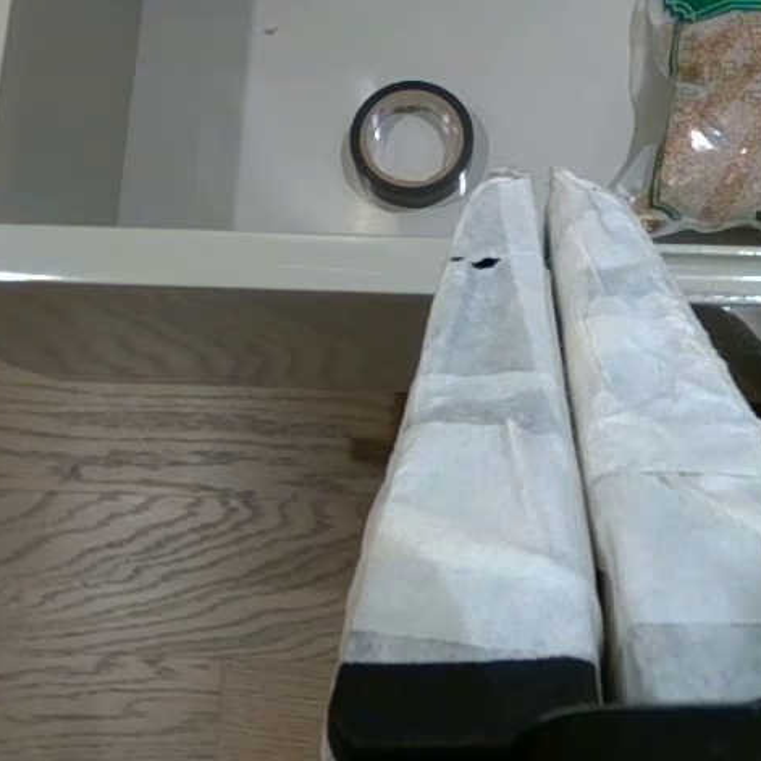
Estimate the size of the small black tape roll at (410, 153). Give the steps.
Real size ≈ 6.7 cm
Opposite edges: (410, 81), (410, 207)
Size in pixels = 207 − 81 = 126 px
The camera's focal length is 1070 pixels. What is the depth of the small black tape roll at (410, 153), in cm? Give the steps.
Distance from the camera = focal length × real size / size in pixels = 1070 × 6.7 / 126 = 56.9 cm
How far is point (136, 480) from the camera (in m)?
0.896
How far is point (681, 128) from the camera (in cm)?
50.7
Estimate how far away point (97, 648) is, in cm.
86.1
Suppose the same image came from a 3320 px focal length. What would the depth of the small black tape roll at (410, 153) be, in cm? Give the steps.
Distance from the camera = focal length × real size / size in pixels = 3320 × 6.7 / 126 = 176.5 cm
